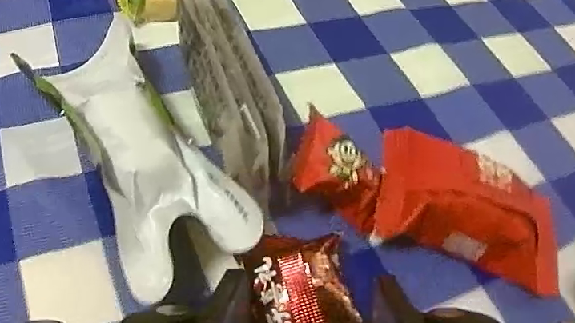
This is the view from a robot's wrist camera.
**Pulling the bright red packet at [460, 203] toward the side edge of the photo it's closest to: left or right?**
Right.

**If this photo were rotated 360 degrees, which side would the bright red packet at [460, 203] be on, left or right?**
Right.

